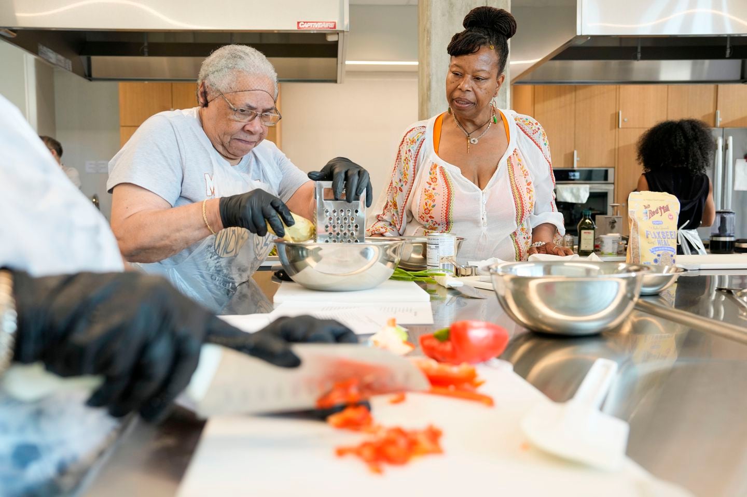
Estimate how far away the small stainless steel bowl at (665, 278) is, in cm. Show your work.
Opposite edges: (640, 294), (685, 270)
Real span ≈ 11.2 cm
Apparent span = sqrt((685 - 640)^2 + (294 - 270)^2) = 51 px
Focal length ≈ 590 px
Distance = focal length * real span / apparent span = 590 * 11.2 / 51 = 129.6 cm
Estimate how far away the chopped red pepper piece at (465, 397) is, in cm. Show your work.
Opposite edges: (430, 388), (493, 402)
Real span ≈ 6.8 cm
Apparent span = sqrt((493 - 430)^2 + (402 - 388)^2) = 65 px
Distance = focal length * real span / apparent span = 590 * 6.8 / 65 = 61.7 cm
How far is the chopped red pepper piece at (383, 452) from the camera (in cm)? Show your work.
Opposite edges: (338, 456), (434, 426)
Real span ≈ 8.3 cm
Apparent span = sqrt((434 - 338)^2 + (456 - 426)^2) = 101 px
Distance = focal length * real span / apparent span = 590 * 8.3 / 101 = 48.5 cm
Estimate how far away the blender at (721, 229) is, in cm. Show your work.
Opposite edges: (722, 210), (722, 253)
Real span ≈ 32.5 cm
Apparent span = 253 - 210 = 43 px
Distance = focal length * real span / apparent span = 590 * 32.5 / 43 = 445.9 cm
